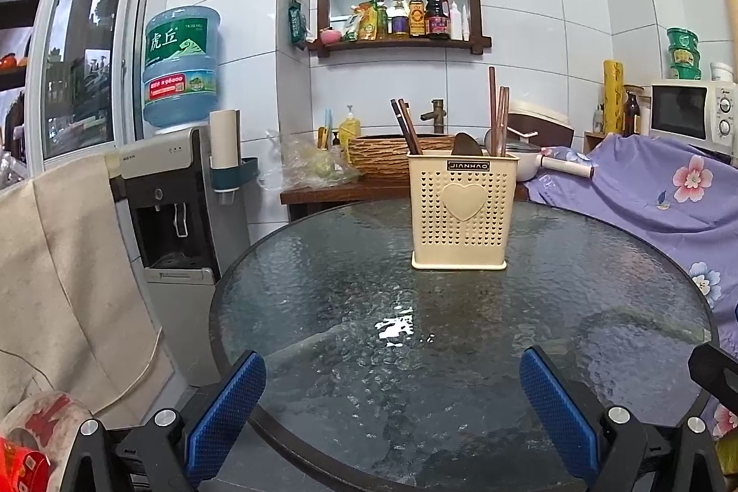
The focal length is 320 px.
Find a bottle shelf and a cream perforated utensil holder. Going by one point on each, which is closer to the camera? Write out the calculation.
Bottle shelf: at (400, 19), depth: about 101.8 cm
Cream perforated utensil holder: at (460, 216), depth: about 39.9 cm
Comparison: 39.9 < 101.8
Answer: cream perforated utensil holder
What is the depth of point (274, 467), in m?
0.781
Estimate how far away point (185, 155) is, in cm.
68.0
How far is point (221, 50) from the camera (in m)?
0.797
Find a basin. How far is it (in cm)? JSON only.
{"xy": [389, 154], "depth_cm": 94.1}
